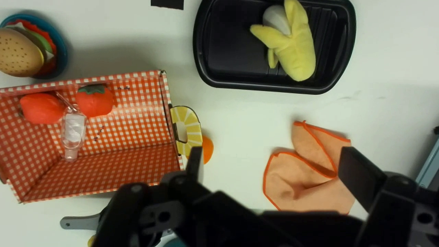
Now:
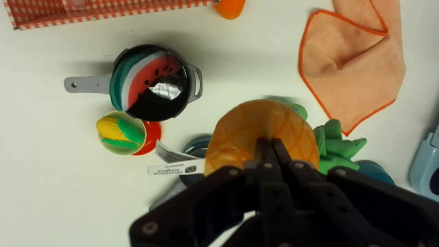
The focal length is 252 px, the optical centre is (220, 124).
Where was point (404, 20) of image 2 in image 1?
hidden
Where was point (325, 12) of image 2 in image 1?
[284, 152]
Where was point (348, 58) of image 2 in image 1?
[306, 185]
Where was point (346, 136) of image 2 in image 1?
hidden
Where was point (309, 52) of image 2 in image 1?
[271, 179]
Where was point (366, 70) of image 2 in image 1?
[319, 199]
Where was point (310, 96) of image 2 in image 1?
[273, 208]
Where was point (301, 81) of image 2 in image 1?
[266, 199]
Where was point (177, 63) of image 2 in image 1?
hidden
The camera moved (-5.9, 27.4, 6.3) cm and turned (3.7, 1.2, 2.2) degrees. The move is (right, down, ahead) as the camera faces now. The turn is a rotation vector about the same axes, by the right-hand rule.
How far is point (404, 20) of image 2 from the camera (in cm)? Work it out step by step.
Match in image 1: hidden, so can't triangulate
Estimated depth ~ 45.8 cm
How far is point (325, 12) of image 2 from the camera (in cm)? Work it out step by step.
Match in image 1: (284, 152)
Lens distortion: small
Without the rotation = (284, 152) rotated by (-3.7, -1.2, -2.2) degrees = (280, 166)
Parallax in y = 166 - 12 = 154 px
Pixels from centre = 166 - 124 = 42 px
Depth = (focal length * move down - pixels from centre * move ahead) / parallax = (252 * 27.4 - 42 * 6.3) / 154 = (6904.8 - 264.6) / 154 = 6640.2 / 154 = 43.1 cm
